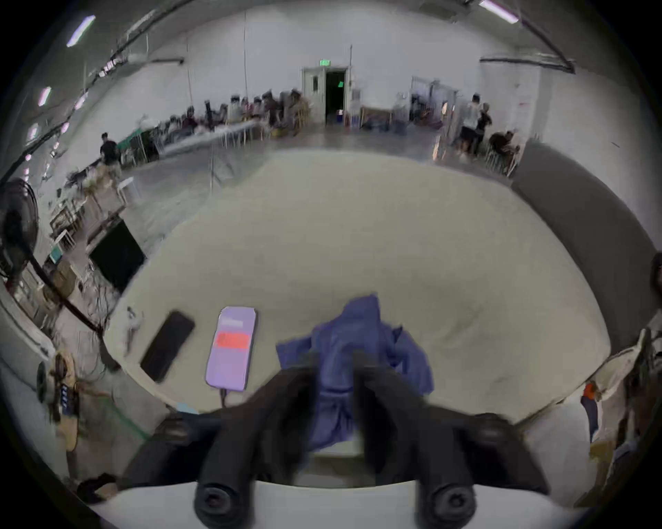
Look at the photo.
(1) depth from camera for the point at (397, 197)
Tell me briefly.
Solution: Roughly 715 millimeters from the viewpoint.
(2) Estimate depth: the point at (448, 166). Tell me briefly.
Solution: Close to 3051 millimeters.
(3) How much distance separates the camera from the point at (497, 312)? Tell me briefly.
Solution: Somewhere near 364 millimeters.
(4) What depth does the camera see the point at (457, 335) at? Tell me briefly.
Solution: Roughly 334 millimeters from the viewpoint.
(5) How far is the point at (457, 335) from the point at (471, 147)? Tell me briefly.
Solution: It's about 5286 millimeters.
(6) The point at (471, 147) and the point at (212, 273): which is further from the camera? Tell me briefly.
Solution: Farther: the point at (471, 147)
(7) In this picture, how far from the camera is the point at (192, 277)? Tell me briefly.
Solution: Roughly 422 millimeters.
